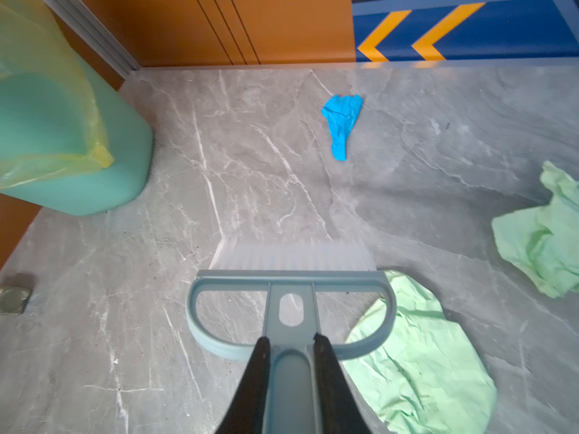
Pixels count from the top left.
The camera is separated from the green scrap located at (550, 232) by 20.7 cm.
Of the spot at pixel (509, 84) and the spot at pixel (472, 413), the shallower in depth is the spot at pixel (472, 413).
Relative to the camera, the spot at pixel (71, 267) sits at a depth of 44.0 cm.
From the lens, the spot at pixel (234, 59) is about 51.9 cm away.
From where the picture was taken, the spot at pixel (232, 223) is about 36.0 cm away.
From the green scrap located at (550, 232) to the spot at pixel (509, 84) it is 19.6 cm.
